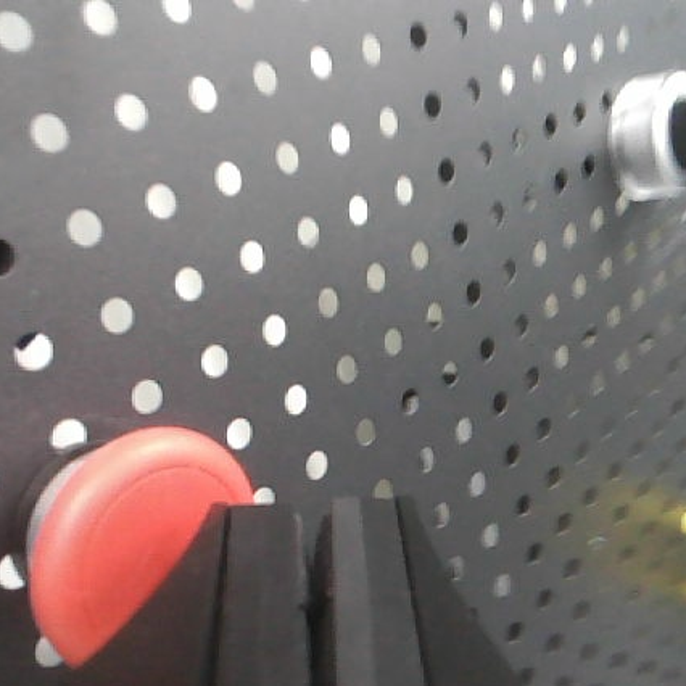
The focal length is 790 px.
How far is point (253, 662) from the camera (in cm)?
7.8
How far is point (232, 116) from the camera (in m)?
0.154
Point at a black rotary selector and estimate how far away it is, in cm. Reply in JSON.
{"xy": [667, 136], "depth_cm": 23.4}
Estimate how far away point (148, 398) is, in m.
0.149
